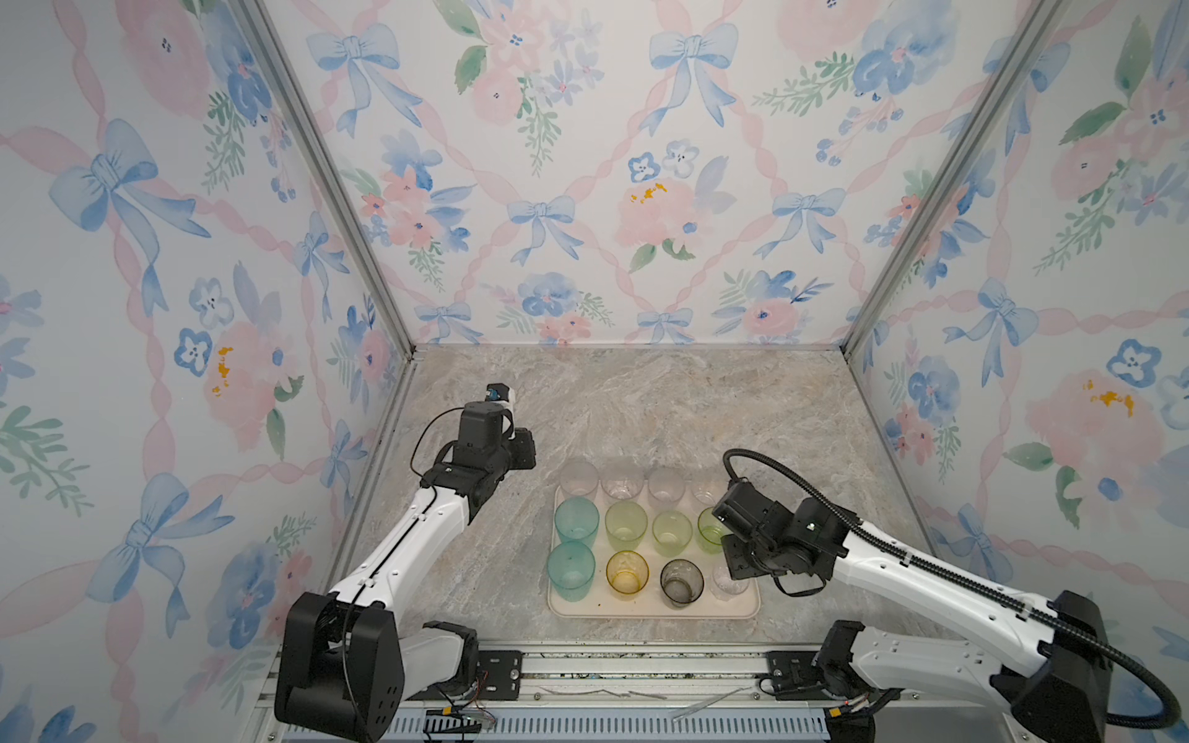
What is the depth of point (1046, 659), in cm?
40.6
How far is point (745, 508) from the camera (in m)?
0.602
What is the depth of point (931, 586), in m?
0.468
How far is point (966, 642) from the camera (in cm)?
52.9
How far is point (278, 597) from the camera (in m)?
0.771
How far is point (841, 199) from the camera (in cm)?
97.9
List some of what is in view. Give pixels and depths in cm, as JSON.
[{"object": "grey smoky cup", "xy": [682, 583], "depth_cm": 84.5}, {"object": "small green cup", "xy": [671, 532], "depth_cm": 90.5}, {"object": "yellow cup", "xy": [627, 574], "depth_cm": 85.7}]
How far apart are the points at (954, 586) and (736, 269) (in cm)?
82.2
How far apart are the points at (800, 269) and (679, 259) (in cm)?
29.4
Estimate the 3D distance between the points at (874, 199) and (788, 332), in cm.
38.1
